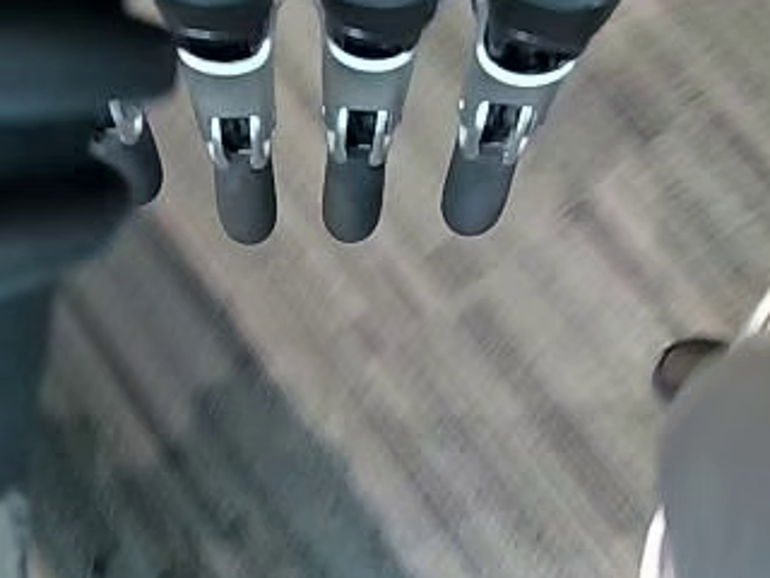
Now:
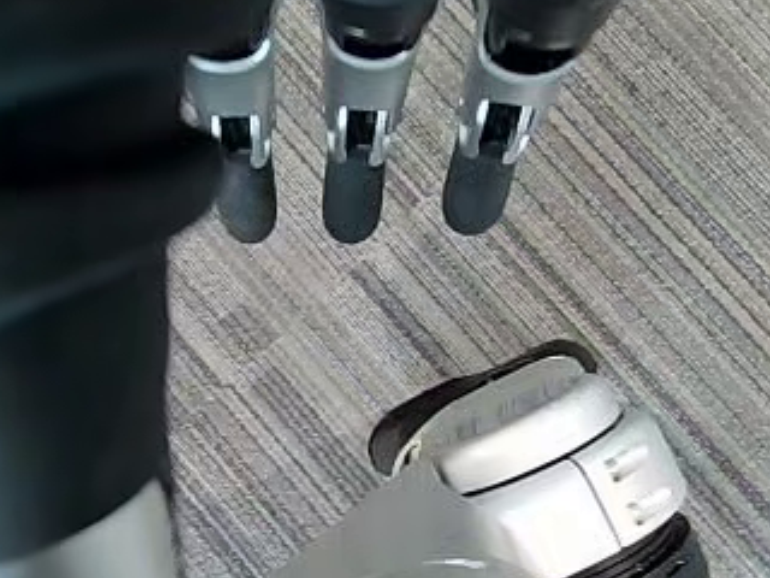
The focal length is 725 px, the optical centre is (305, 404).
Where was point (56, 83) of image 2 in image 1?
on the gripper
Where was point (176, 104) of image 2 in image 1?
on the gripper
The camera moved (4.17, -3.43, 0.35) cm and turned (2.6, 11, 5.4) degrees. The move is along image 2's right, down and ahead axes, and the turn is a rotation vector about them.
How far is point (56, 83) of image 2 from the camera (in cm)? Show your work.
In image 1: it moves with the camera, so can't triangulate
Estimated depth ≈ 5.2 cm
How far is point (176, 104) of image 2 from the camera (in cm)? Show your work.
In image 1: it moves with the camera, so can't triangulate
Estimated depth ≈ 6.3 cm
